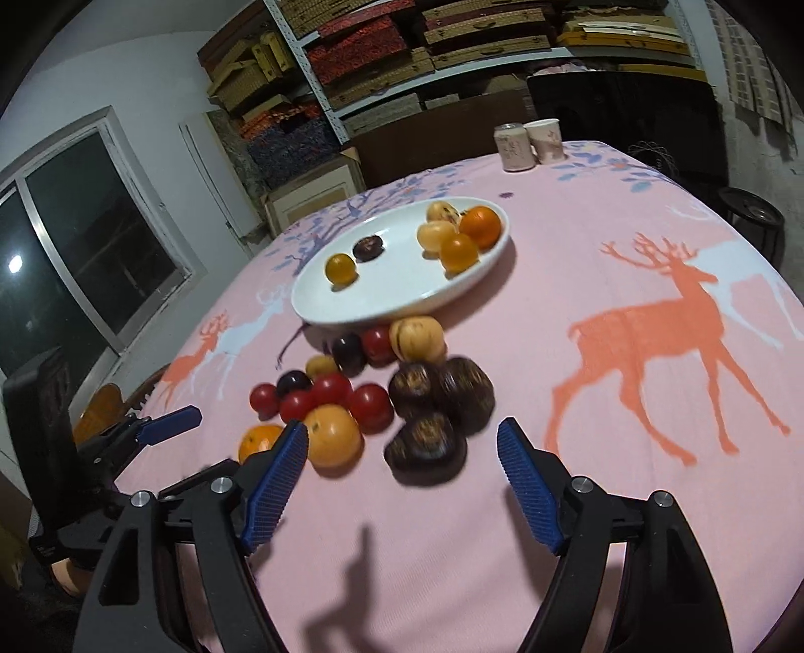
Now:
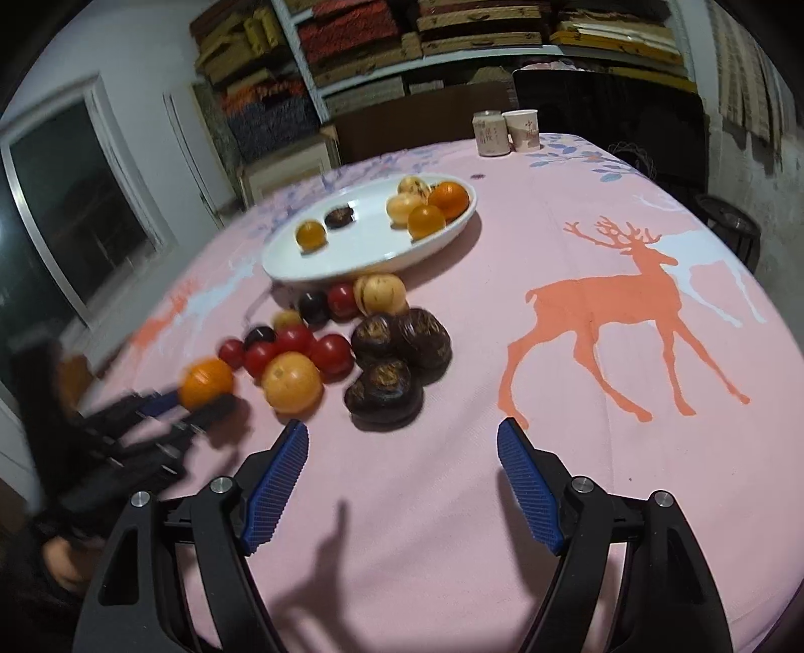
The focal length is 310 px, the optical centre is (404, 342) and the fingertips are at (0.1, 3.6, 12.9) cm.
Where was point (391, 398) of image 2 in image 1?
[433, 456]
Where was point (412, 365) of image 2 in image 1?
[454, 419]
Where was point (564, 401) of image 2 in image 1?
[610, 449]
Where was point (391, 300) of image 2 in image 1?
[429, 345]
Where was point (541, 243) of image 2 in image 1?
[579, 269]
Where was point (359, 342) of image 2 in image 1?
[397, 393]
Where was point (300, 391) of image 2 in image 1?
[338, 446]
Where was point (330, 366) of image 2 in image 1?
[369, 418]
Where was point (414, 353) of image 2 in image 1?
[456, 407]
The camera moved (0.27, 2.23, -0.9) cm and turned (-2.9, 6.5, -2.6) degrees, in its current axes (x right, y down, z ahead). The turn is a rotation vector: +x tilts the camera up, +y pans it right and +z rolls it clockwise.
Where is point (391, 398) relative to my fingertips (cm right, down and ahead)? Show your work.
In image 1: (433, 456)
Lens distortion: too large to triangulate
Estimated depth ≈ 16.9 cm
Right of the camera = (x - centre x) × depth / focal length = (391 - 404) × 16.9 / 310 = -0.7 cm
Down from the camera = (y - centre y) × depth / focal length = (398 - 342) × 16.9 / 310 = 3.1 cm
From the fingertips = (right, down, depth) - fingertips = (-0.7, 3.1, 16.9) - (0.1, 3.6, 12.9) = (-0.8, -0.5, 4.0) cm
Between the fingers? no
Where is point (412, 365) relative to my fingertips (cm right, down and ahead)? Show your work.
In image 1: (454, 419)
Lens distortion: small
Corrected for the turn = (454, 419) rotated by (2.9, -6.5, 2.6) degrees = (415, 403)
Shift in y = 403 - 365 = 38 px
Pixels from centre = 403 - 342 = 61 px
Depth = (focal length × move down - pixels from centre × move ahead) / shift = (310 × 2.23 - 61 × (-0.9)) / 38 = (691.3 - (-54.9)) / 38 = 746.2 / 38 = 19.6 cm
Right of the camera = (x - centre x) × depth / focal length = (412 - 404) × 19.6 / 310 = 0.5 cm
Down from the camera = (y - centre y) × depth / focal length = (365 - 342) × 19.6 / 310 = 1.5 cm
From the fingertips = (right, down, depth) - fingertips = (0.5, 1.5, 19.6) - (0.1, 3.6, 12.9) = (0.4, -2.1, 6.7) cm
Between the fingers? no
